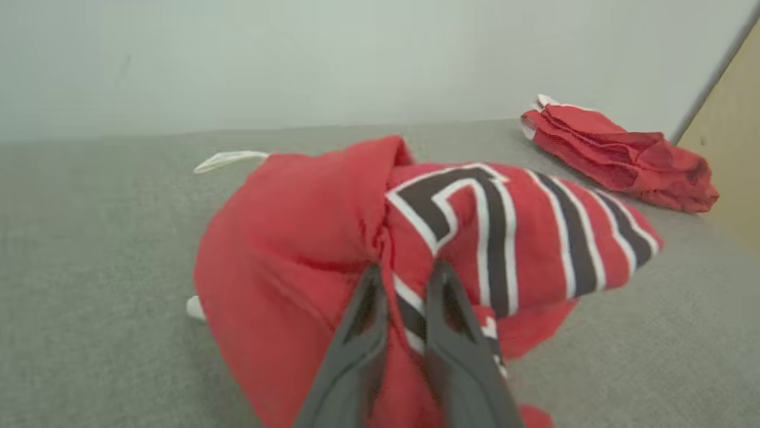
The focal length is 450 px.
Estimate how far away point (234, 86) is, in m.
0.469
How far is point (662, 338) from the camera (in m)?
0.296
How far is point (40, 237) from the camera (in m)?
0.197
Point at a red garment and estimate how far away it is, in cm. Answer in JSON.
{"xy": [636, 164], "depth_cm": 40.6}
